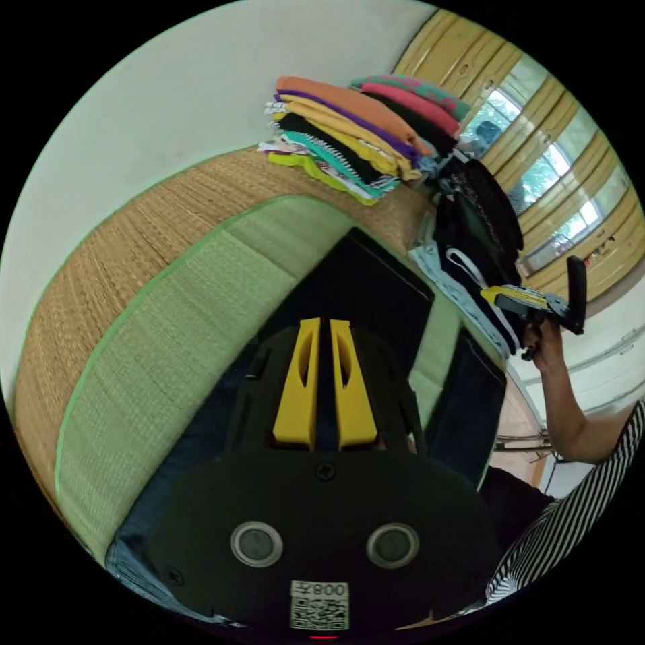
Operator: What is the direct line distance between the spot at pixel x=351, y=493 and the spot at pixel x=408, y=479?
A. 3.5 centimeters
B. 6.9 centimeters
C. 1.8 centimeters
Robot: C
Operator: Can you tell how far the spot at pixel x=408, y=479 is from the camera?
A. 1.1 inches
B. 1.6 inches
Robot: B
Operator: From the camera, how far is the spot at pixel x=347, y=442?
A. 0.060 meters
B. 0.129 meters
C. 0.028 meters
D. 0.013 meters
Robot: A
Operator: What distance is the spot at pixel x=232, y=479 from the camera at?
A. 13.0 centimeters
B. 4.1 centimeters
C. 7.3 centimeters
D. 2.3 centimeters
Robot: B
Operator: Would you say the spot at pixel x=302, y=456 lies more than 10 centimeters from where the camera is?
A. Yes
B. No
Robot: B
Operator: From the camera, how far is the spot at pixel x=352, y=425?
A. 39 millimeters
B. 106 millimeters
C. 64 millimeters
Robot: C
